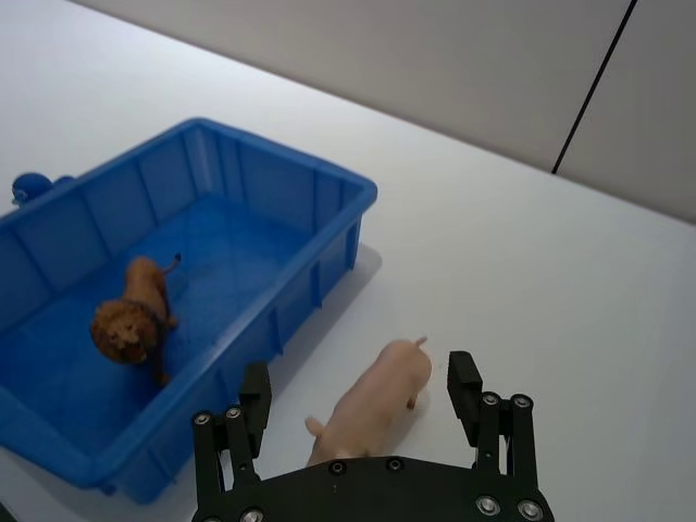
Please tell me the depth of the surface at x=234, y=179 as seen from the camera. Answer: It's about 14.8 inches away.
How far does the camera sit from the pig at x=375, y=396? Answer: Depth: 8.6 inches.
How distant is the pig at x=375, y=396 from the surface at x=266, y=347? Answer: That's roughly 3.2 inches.
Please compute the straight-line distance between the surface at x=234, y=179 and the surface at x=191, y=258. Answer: Approximately 3.2 inches.
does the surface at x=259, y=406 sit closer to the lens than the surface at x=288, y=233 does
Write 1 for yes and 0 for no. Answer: 1
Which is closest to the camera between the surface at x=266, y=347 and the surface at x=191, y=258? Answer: Looks like the surface at x=266, y=347.
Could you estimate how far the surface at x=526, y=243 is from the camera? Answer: I'd say 15.3 inches.
